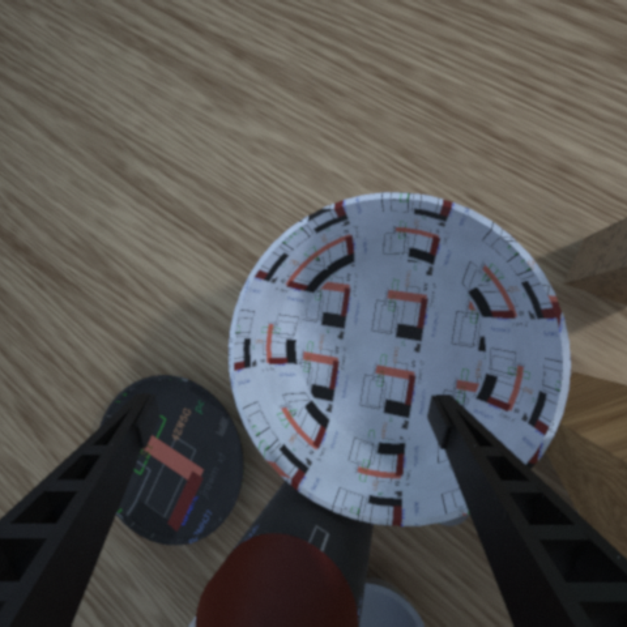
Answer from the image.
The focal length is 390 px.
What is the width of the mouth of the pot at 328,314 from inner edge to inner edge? approximately 15.9 centimetres
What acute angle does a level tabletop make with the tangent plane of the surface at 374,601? approximately 0°
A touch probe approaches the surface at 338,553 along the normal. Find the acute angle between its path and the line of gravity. approximately 90°
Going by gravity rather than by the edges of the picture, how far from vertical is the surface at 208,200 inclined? approximately 90°
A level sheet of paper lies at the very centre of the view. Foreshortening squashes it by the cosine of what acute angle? approximately 13°
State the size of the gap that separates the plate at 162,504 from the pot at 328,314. approximately 5.3 centimetres
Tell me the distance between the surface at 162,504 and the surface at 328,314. approximately 20.6 centimetres
